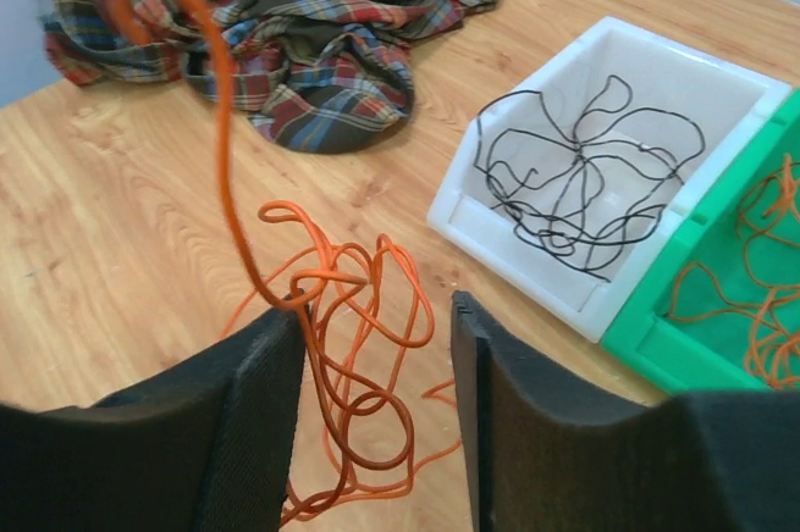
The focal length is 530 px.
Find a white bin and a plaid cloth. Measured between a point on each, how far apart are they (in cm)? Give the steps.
White bin: at (624, 71), depth: about 34.8 cm
Plaid cloth: at (321, 7), depth: about 40.3 cm
Gap across the image: about 22.0 cm
Depth gap = 40.3 - 34.8 = 5.5 cm
Total distance = sqrt(gap across the image^2 + depth gap^2) = sqrt(22.0^2 + 5.5^2) = 22.7 cm
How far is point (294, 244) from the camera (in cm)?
35.3
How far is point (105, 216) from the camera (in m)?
0.382
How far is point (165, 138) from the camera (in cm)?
42.9
